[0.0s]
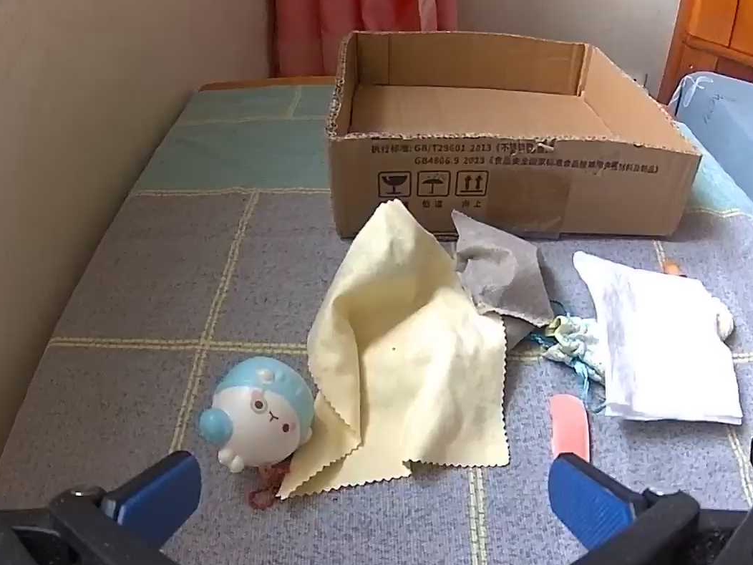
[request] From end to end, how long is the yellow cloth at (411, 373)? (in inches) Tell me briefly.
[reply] My estimate is 5.7 inches.
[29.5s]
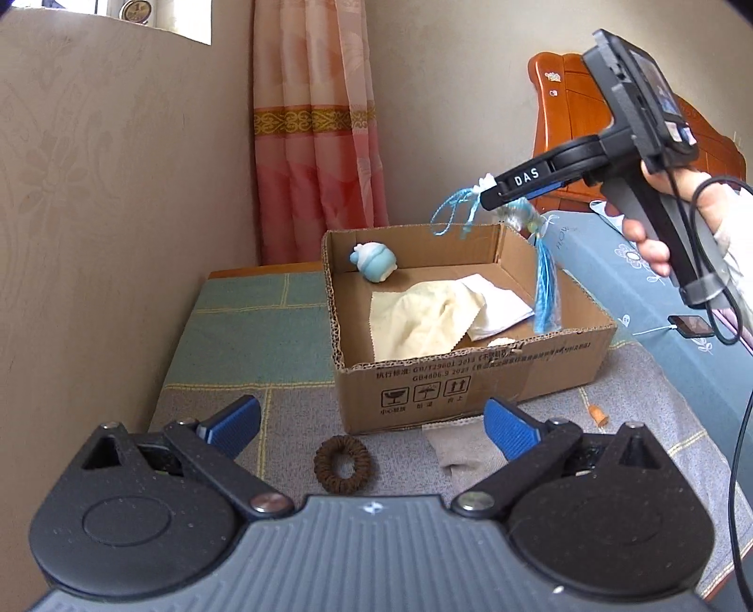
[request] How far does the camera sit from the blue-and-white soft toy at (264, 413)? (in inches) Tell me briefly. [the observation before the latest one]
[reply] 8.6 inches from the camera.
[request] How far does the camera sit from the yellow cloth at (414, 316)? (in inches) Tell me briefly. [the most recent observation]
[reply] Roughly 14.1 inches from the viewpoint.
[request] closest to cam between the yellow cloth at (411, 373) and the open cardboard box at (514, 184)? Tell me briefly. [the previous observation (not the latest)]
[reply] Pretty sure it's the yellow cloth.
